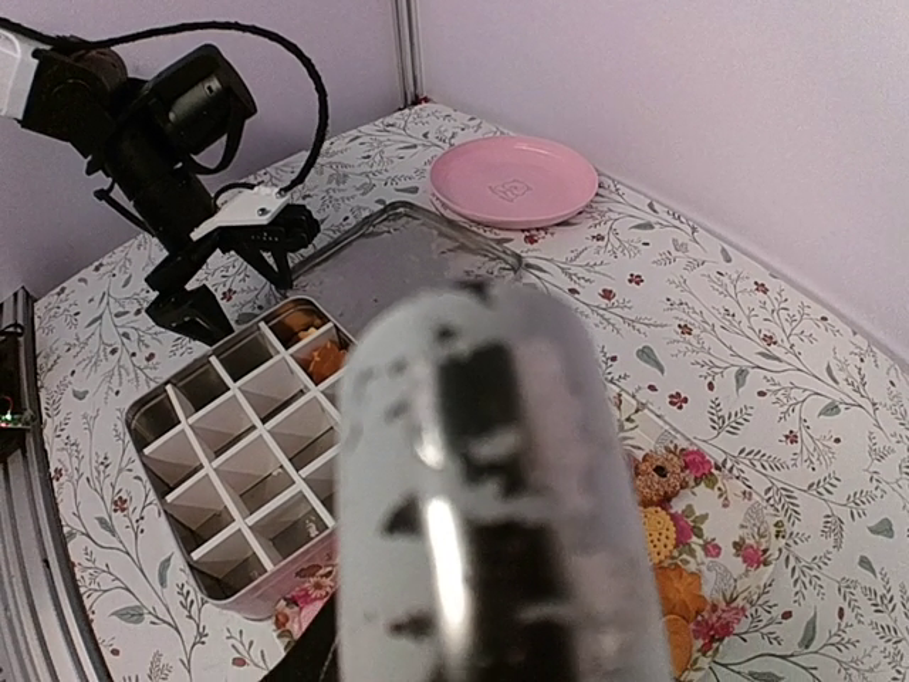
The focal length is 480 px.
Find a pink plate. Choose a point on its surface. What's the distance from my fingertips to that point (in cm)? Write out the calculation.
Where the fingertips would meet: at (462, 585), depth ≈ 9.3 cm
Pink plate: at (513, 183), depth ≈ 56.1 cm
Forward = object depth - fingertip depth = 56.1 - 9.3 = 46.8 cm
Right of the fingertips ≈ 6.8 cm
Down from the fingertips ≈ -23.8 cm
Straight-line distance = √(forward² + right² + down²) = √(46.8² + 6.8² + (-23.8)²) = 52.9 cm
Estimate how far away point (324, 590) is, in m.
0.27
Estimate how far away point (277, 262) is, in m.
0.41
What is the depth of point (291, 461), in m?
0.33
